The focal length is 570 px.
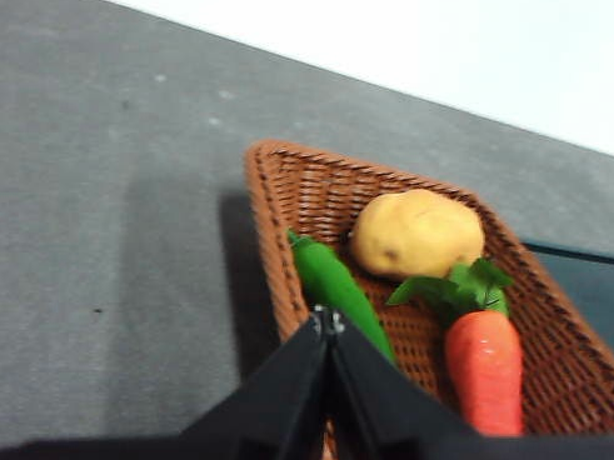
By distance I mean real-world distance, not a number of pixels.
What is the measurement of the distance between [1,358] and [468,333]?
226 mm

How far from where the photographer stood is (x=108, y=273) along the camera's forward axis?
12.18 inches

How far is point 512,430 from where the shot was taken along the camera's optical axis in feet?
0.915

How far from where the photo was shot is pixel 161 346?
28.2 centimetres

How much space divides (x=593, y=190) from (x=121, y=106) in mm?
639

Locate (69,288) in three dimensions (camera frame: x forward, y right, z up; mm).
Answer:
(291, -119, -29)

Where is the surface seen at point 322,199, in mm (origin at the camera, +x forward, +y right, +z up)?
(397, 11, 22)

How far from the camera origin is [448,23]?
31.53 inches

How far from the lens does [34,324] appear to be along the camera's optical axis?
0.266 meters

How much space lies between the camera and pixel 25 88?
0.439m

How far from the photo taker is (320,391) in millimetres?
108

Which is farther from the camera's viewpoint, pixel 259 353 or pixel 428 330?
pixel 428 330

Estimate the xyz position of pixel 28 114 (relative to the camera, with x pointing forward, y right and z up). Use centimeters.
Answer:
(40.9, -19.7, 8.2)

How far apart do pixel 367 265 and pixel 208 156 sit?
170mm

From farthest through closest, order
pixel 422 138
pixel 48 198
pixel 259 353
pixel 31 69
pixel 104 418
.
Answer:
pixel 422 138
pixel 31 69
pixel 48 198
pixel 259 353
pixel 104 418

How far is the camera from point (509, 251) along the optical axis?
1.264ft

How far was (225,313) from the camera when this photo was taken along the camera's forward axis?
31.8 cm

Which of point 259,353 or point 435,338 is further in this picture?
point 435,338

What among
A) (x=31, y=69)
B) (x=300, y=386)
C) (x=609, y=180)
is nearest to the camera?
(x=300, y=386)

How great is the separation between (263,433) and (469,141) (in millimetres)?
733

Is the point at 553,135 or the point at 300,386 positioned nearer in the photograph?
the point at 300,386

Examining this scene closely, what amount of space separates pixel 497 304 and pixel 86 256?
23.9 cm

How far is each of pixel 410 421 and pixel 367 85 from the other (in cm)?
75.7
